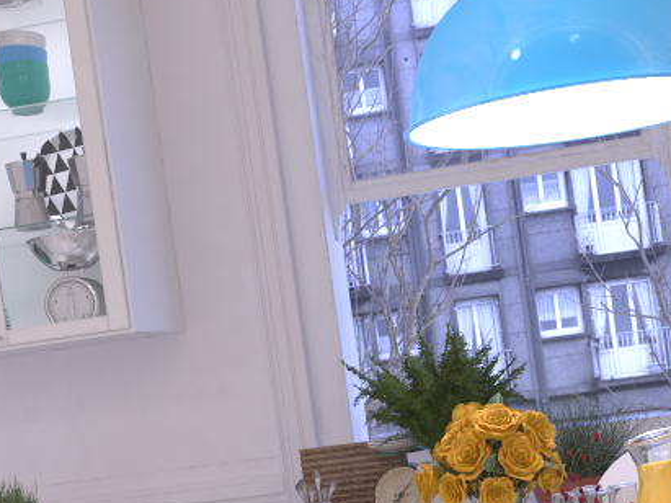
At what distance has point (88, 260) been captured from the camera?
13.3 ft

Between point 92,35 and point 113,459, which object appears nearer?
point 92,35

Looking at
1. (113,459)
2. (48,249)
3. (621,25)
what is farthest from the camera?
(113,459)

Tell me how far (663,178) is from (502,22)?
5.33 m

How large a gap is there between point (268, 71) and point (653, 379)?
11.8 feet

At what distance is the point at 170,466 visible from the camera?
14.3 ft

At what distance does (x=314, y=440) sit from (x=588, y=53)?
2.35 meters

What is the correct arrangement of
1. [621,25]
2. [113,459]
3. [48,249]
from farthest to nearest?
[113,459], [48,249], [621,25]

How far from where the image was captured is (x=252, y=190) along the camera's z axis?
4.34m

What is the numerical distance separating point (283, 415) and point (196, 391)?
280 millimetres

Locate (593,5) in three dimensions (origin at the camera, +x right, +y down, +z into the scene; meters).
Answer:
(0.38, -0.36, 2.15)

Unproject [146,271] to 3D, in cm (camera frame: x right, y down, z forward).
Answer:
(-53, 6, 416)

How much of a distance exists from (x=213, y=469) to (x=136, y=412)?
30cm

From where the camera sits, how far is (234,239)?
4357 millimetres

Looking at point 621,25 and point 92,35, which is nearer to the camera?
point 621,25

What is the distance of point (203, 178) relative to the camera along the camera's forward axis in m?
4.39

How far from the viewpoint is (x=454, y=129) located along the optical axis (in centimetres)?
257

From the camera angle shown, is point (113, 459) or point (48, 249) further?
point (113, 459)

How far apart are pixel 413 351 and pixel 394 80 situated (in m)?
3.37

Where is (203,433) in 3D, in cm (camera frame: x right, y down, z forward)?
(-40, 55, 435)

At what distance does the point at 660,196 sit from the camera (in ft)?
24.0

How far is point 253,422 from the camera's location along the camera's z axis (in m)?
4.32

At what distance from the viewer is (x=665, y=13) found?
216 centimetres
